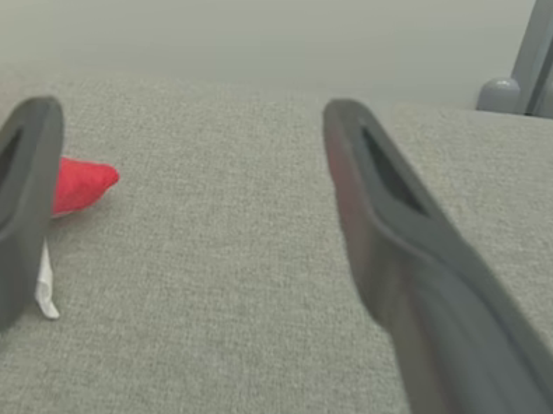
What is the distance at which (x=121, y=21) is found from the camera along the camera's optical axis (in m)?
0.745

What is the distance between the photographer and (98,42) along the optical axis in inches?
30.09

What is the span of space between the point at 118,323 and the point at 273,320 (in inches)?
2.62

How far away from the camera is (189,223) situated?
1.159 feet

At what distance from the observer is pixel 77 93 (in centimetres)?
44.8

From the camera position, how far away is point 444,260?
0.078m

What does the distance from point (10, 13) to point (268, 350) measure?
1.991 feet

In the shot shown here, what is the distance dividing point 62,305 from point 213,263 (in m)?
0.071

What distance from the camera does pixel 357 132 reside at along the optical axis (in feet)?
0.316

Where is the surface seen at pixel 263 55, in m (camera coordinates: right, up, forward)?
(-0.012, 0.169, 0.760)

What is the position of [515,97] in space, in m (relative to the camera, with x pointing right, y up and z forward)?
(0.264, 0.121, 0.772)

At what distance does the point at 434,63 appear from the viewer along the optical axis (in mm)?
752

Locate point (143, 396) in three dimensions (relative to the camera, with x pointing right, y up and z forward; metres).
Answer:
(-0.051, -0.072, 0.279)

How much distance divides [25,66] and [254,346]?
0.301 meters

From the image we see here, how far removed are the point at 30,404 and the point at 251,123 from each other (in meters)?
0.221

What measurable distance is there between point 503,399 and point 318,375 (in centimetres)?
23.4

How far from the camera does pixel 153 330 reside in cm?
30.2

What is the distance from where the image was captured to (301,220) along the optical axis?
0.363 metres
